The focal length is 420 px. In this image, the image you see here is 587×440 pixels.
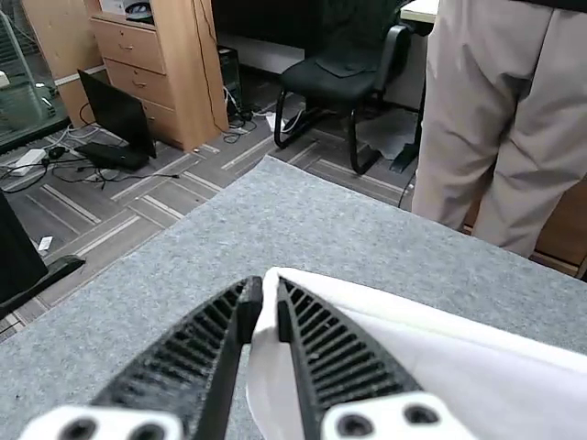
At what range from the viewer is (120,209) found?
5.720 ft

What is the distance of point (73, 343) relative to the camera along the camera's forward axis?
498 mm

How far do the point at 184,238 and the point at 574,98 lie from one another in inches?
23.70

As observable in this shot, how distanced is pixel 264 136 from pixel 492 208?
137.3 centimetres

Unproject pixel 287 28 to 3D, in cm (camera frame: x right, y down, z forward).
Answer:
(2.4, -91.4, 204.6)

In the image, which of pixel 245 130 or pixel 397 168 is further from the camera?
pixel 245 130

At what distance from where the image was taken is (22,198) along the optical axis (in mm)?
1896

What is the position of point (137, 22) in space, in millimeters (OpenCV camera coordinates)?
(-615, -817, 1771)

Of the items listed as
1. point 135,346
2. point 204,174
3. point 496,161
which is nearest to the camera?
point 135,346

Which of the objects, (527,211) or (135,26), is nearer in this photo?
(527,211)

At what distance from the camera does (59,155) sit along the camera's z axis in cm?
212.2

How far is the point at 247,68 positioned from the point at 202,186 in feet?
3.482

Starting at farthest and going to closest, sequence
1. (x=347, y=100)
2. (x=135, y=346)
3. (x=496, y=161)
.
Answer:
1. (x=347, y=100)
2. (x=496, y=161)
3. (x=135, y=346)

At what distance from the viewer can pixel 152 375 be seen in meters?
0.086

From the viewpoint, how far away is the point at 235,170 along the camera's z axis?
73.11 inches

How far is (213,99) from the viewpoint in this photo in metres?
2.034

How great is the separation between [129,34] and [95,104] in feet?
1.557

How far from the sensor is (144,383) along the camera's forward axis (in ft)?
0.277

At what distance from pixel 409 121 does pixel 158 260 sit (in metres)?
1.708

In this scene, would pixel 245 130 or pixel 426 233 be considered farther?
pixel 245 130

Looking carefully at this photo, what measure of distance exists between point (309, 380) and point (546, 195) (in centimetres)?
81.2

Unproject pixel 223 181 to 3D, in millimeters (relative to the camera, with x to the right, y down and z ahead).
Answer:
(-258, -147, 1808)

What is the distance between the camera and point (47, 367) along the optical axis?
478 millimetres
